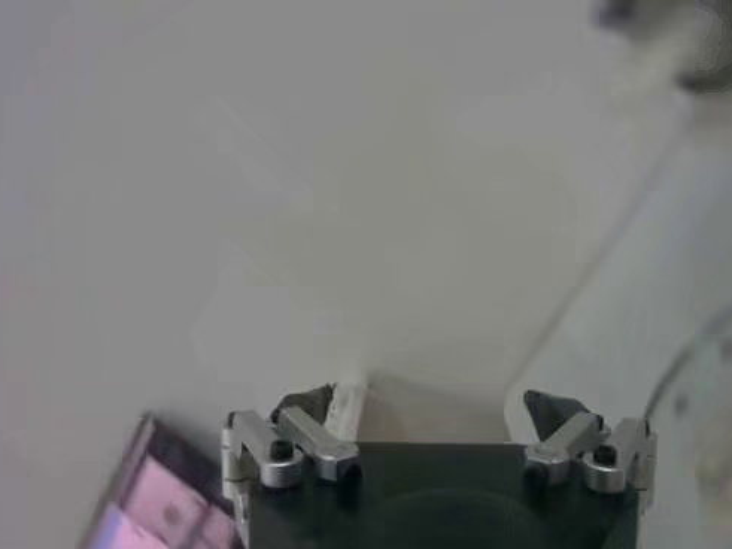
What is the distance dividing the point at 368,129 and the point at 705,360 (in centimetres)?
45.9

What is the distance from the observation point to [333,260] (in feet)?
2.27

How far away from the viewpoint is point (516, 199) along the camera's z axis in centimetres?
62.7

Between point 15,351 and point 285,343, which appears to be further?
point 15,351

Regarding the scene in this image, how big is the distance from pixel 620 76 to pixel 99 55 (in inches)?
26.12

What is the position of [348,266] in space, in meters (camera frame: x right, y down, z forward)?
(-0.023, -0.011, 0.691)

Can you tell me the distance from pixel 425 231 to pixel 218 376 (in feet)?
1.28

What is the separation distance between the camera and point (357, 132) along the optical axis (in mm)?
643

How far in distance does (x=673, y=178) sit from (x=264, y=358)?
23.59 inches

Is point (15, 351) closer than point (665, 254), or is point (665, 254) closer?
point (665, 254)

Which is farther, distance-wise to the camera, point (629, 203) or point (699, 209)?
point (629, 203)

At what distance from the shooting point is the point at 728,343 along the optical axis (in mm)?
352

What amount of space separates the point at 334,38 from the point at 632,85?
43.4 cm

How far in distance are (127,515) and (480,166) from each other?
802 mm

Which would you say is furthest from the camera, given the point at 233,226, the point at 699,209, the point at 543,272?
the point at 233,226

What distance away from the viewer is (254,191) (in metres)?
0.69

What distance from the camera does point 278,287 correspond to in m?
0.72

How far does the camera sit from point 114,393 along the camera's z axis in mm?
816

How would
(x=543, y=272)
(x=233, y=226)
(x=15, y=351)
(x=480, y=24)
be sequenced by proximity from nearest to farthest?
(x=480, y=24)
(x=543, y=272)
(x=233, y=226)
(x=15, y=351)

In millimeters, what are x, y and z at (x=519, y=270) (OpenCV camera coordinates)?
(208, -5, 649)

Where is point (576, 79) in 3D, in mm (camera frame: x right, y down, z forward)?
(256, -237, 580)

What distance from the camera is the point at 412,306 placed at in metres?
0.69

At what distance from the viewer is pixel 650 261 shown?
50.8cm
